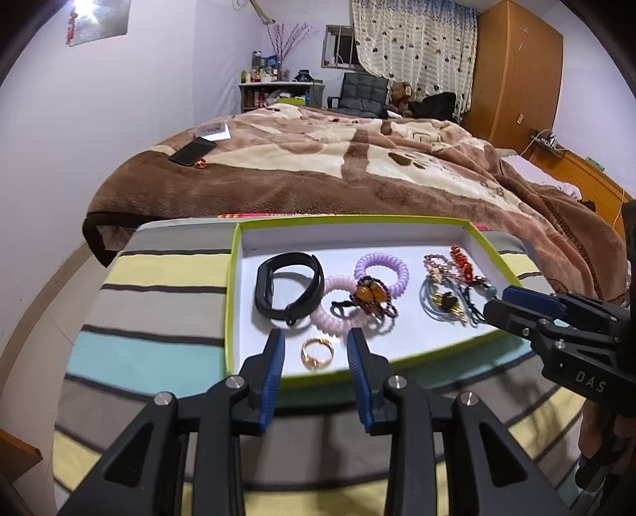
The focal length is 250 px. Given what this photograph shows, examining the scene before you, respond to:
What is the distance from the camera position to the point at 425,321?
0.190 m

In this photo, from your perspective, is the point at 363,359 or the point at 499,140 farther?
the point at 499,140

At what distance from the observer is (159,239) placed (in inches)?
9.53

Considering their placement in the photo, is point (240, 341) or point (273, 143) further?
point (273, 143)

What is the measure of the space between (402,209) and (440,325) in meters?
0.358

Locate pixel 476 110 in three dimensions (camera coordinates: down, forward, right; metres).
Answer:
(-1.430, 1.433, 1.423)

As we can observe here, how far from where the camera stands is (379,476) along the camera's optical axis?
0.105 metres

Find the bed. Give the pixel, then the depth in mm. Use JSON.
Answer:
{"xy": [358, 167], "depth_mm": 614}

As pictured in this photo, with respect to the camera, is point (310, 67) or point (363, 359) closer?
point (363, 359)

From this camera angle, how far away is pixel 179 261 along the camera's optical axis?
0.220 m

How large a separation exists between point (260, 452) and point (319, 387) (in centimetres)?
5.8

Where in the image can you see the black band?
(286, 290)

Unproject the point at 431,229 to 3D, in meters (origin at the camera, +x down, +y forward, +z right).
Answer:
(-0.051, 0.264, 0.138)

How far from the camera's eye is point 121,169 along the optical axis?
461 millimetres

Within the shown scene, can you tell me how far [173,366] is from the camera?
145 mm

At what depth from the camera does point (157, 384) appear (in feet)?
0.434

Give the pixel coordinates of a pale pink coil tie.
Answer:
(338, 314)

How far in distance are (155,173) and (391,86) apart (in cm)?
226.2

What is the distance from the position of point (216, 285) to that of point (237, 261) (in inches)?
1.18

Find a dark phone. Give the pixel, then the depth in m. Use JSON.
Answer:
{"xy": [193, 151], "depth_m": 0.578}

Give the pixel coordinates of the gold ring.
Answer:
[317,352]

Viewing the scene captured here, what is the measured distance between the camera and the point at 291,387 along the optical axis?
14.1cm

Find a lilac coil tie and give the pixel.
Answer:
(384, 270)
